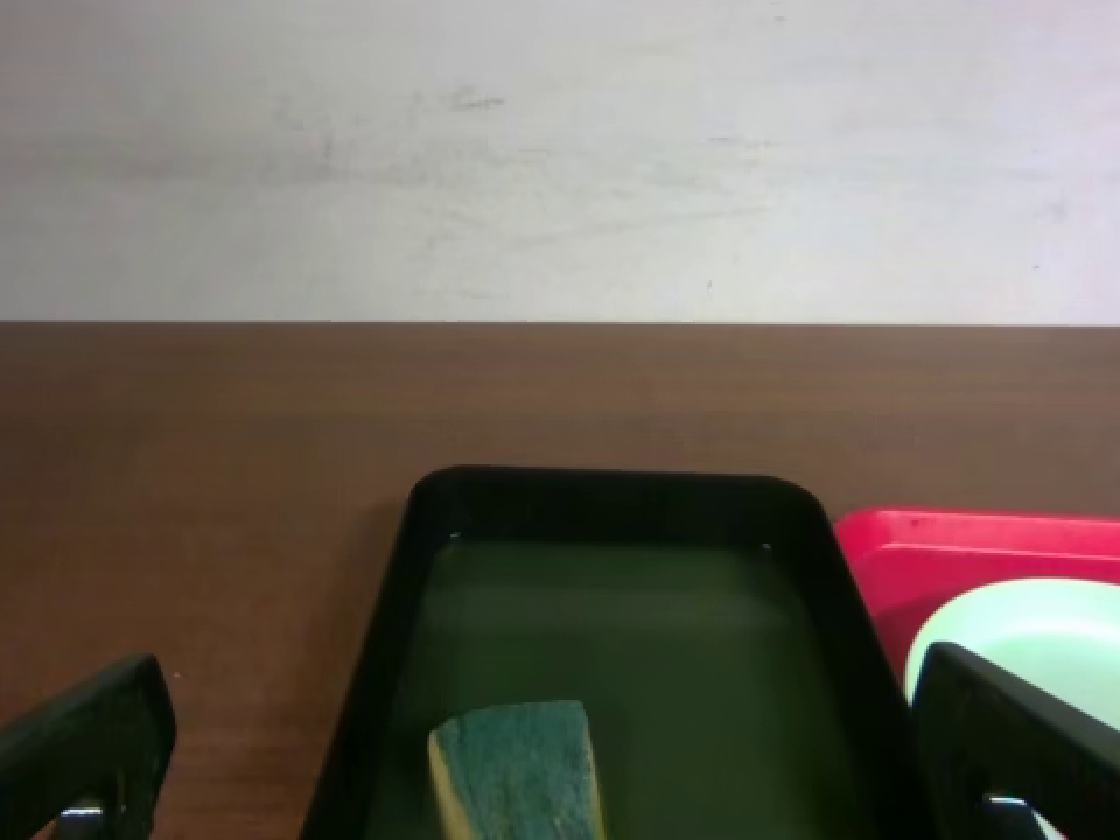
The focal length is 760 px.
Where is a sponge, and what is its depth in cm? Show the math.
Position in the image: (516, 771)
Edge pixels: (432, 780), (592, 768)
Size in pixels = sqrt((592 - 432)^2 + (780 - 768)^2) = 160 px
Actual size ≈ 5.1 cm
Depth = focal length * actual size / size in pixels = 760 * 5.1 / 160 = 24.2 cm
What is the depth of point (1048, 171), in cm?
57.3
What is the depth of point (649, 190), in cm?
58.0
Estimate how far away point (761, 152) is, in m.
0.567
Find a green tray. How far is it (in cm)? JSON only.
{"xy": [603, 488], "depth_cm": 36.8}
